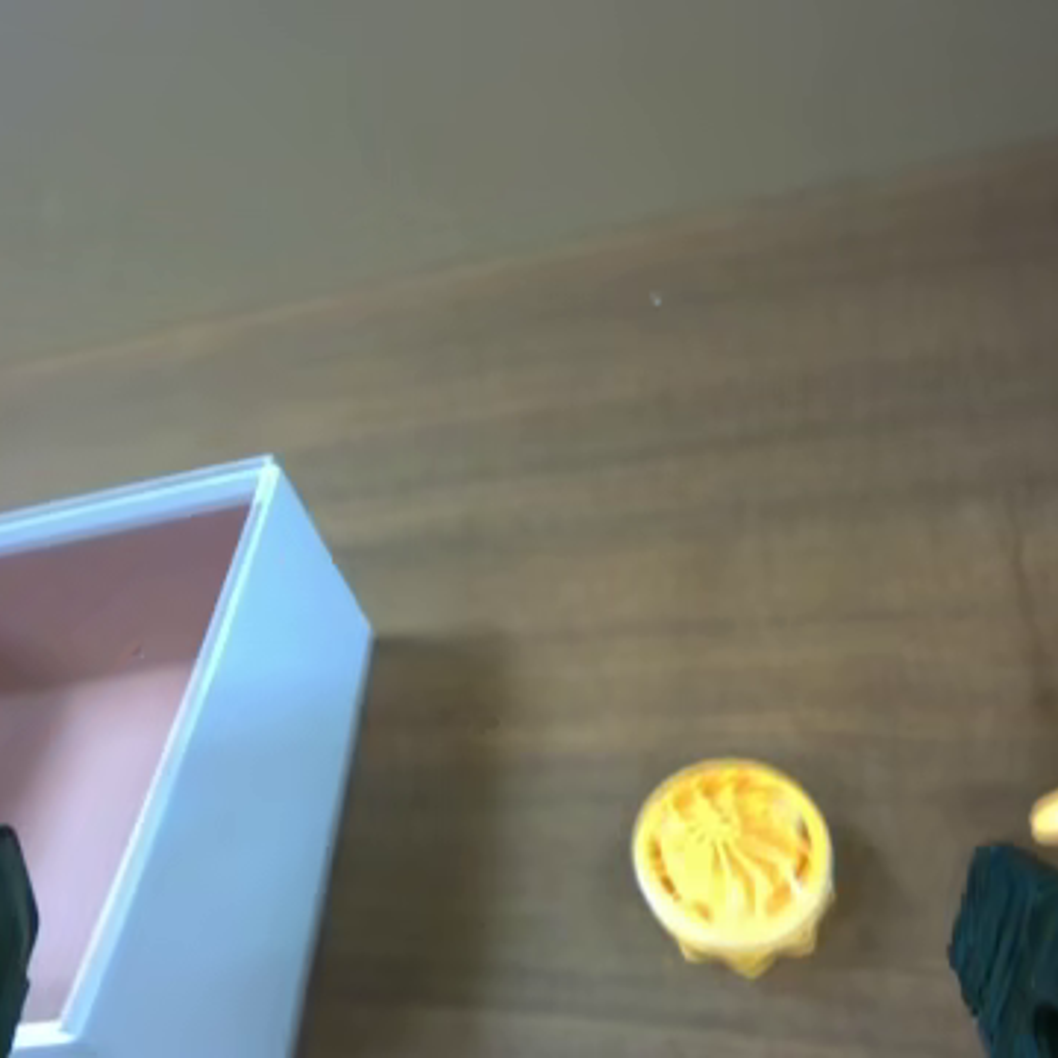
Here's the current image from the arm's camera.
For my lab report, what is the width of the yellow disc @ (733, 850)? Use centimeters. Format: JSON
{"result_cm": 4.9}

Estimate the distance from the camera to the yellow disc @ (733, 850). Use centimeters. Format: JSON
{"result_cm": 25.0}

